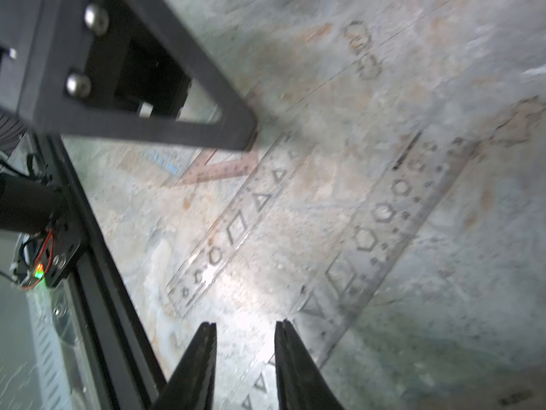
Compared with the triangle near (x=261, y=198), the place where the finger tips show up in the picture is lower.
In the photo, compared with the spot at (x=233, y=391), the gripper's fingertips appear higher.
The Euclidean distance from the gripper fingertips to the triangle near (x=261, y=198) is 9 cm.
